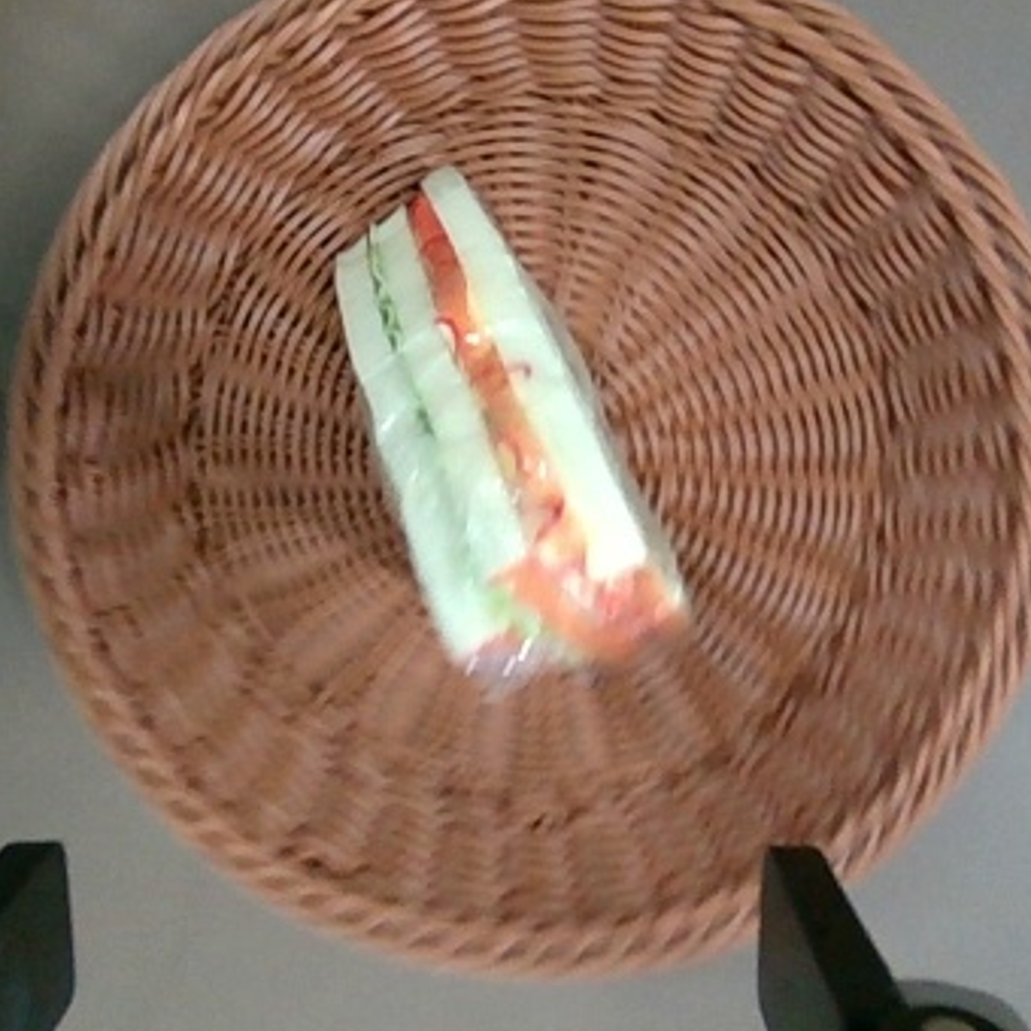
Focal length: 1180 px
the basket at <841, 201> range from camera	0.339 metres.
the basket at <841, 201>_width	0.288 metres.
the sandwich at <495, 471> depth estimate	0.268 metres.
